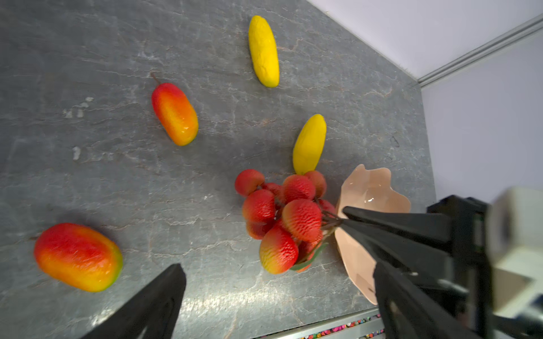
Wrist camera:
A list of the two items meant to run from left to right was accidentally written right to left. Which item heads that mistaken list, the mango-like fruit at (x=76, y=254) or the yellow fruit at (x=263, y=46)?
The yellow fruit.
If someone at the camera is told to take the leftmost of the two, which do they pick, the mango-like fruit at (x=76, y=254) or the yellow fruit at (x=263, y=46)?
The mango-like fruit.
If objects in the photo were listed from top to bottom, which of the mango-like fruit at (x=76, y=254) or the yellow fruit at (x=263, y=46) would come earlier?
The yellow fruit.
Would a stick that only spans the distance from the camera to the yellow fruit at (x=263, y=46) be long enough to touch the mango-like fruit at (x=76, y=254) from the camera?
Yes.
